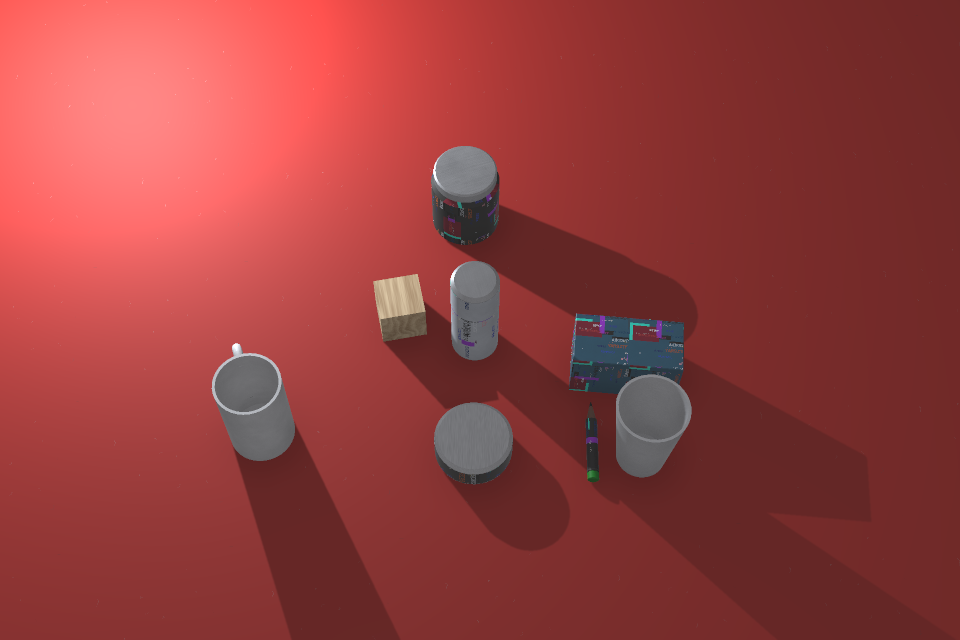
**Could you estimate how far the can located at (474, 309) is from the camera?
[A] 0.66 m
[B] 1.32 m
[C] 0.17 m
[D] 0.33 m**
[B] 1.32 m

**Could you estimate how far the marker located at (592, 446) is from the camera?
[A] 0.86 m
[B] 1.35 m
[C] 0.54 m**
[B] 1.35 m

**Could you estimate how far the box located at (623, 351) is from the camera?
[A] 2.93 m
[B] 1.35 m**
[B] 1.35 m

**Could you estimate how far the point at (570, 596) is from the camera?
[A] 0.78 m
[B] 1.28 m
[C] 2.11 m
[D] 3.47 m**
[B] 1.28 m

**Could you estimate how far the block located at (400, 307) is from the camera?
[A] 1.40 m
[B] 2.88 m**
[A] 1.40 m

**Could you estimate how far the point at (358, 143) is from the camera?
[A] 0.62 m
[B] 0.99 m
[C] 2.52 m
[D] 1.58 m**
[D] 1.58 m

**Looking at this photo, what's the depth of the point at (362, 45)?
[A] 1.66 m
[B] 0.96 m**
[A] 1.66 m

